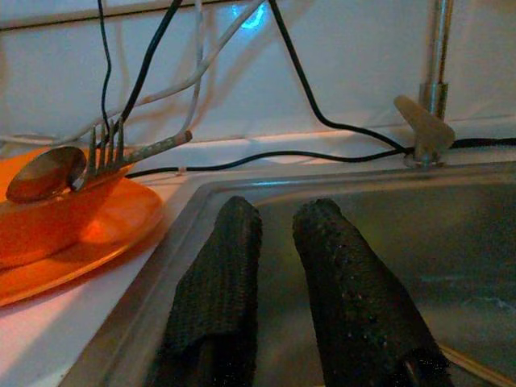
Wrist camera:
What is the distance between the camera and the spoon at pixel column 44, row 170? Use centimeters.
19.8 cm or so.
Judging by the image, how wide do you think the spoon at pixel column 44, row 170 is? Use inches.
I'd say 1.0 in.
